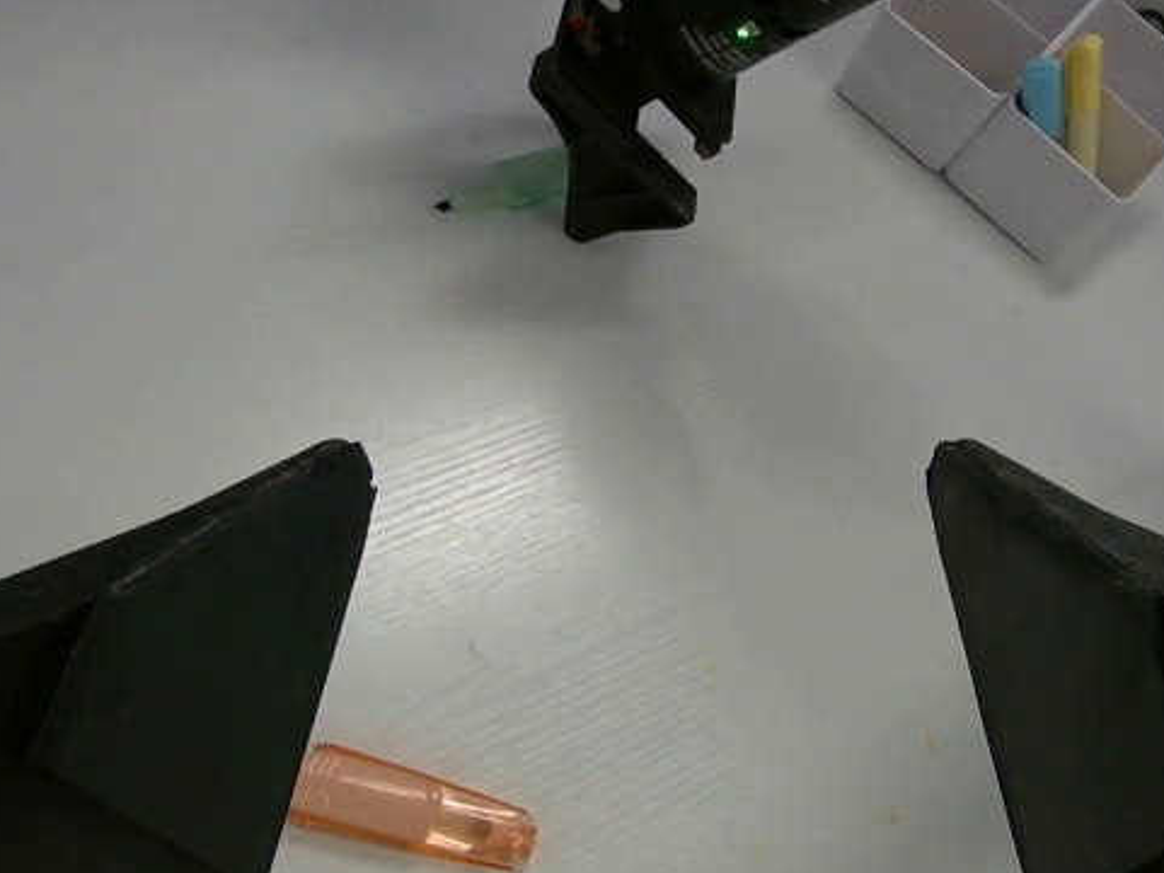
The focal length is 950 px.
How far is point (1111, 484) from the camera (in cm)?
52.9
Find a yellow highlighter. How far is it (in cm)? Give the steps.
Location: (1082, 61)
Endpoints: (1084, 37), (1084, 168)
Size in the image = 168 - 37 = 131 px
True size ≈ 7.7 cm
Distance from the camera = focal length · true size / size in the image = 950 · 7.7 / 131 = 55.8 cm
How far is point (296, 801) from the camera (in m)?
0.309
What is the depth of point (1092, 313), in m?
0.597
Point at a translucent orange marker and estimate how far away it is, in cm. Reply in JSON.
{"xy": [364, 799], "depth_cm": 31.4}
